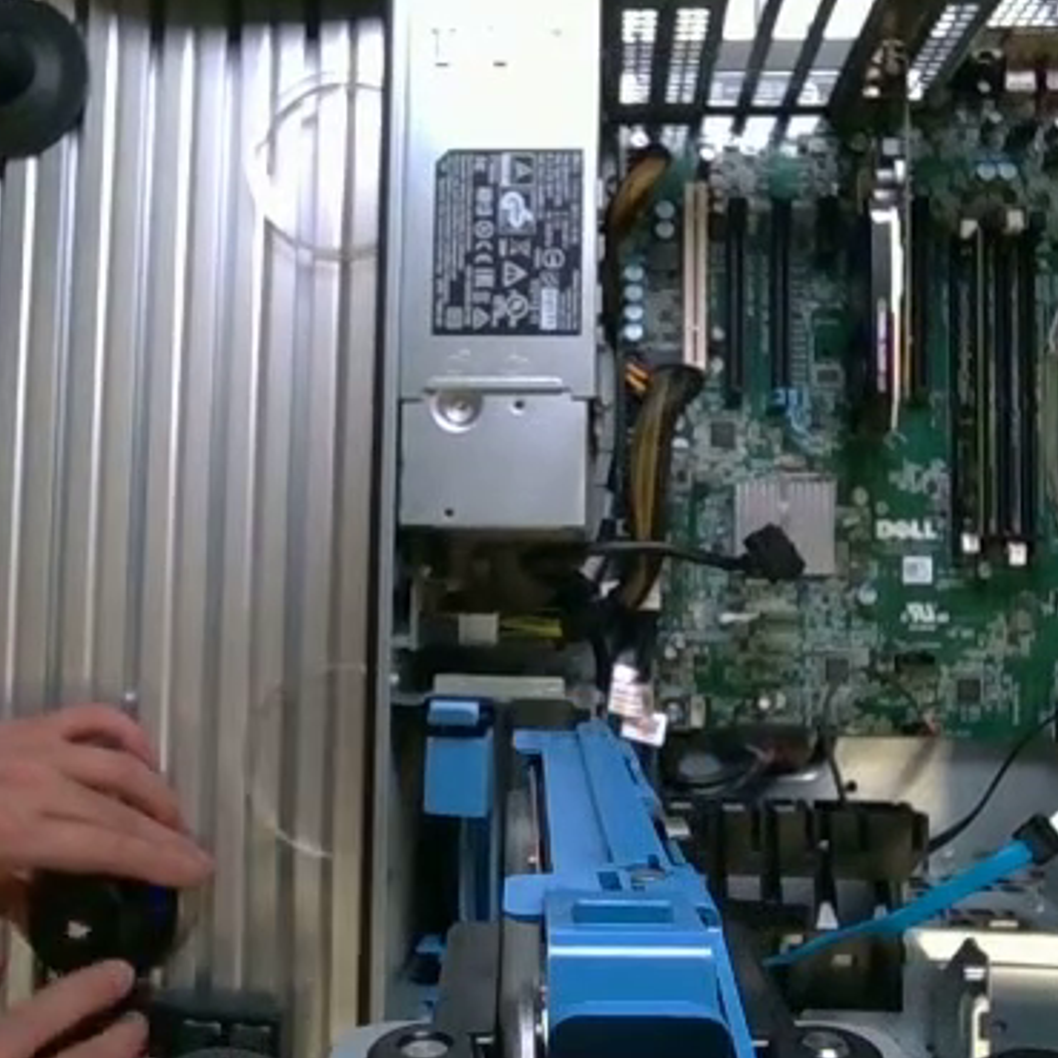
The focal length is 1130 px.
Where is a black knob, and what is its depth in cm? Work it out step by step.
Position in the image: (87, 921)
Edge pixels: (27, 921), (176, 926)
Span in pixels = √((176 − 27)² + (926 − 921)²) = 149 px
Real span ≈ 6.6 cm
Distance = focal length × real span / span in pixels = 1130 × 6.6 / 149 = 50.1 cm
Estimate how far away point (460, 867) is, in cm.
41.6
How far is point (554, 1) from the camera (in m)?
0.39
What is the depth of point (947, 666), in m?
0.51
